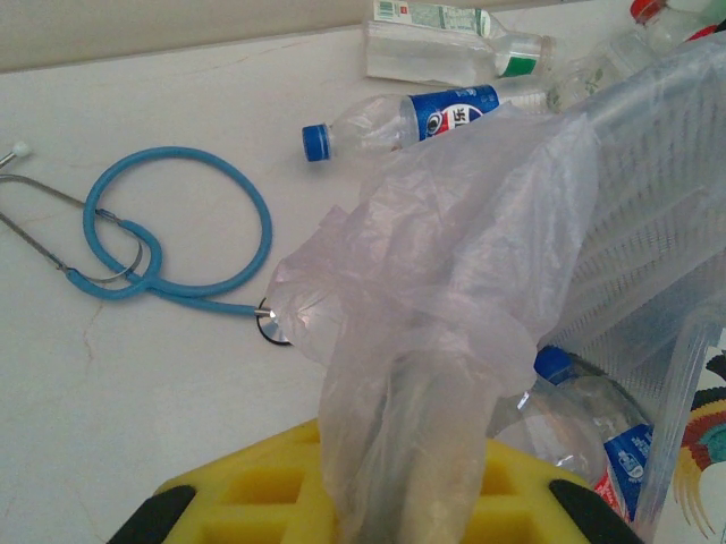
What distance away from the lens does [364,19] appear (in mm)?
422

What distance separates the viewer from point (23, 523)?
29.1 cm

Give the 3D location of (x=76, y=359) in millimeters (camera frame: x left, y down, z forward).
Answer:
(216, 67, 332)

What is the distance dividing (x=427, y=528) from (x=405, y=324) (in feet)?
0.09

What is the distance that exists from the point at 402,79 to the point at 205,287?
0.28 meters

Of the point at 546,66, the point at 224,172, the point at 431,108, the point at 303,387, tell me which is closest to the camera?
the point at 303,387

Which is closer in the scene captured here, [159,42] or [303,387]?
[303,387]

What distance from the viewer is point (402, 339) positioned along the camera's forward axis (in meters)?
0.07

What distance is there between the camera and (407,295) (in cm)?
7.4

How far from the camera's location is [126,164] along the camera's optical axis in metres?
0.39

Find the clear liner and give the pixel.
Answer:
(454, 261)

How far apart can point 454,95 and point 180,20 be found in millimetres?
293

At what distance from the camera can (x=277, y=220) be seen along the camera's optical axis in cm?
38.9

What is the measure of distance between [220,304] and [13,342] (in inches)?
6.13

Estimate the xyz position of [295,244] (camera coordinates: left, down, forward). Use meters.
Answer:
(0.058, -0.023, 0.383)

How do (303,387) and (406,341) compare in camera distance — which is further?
(303,387)

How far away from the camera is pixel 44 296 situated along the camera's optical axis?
34.8cm

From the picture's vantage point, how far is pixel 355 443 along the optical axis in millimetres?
63
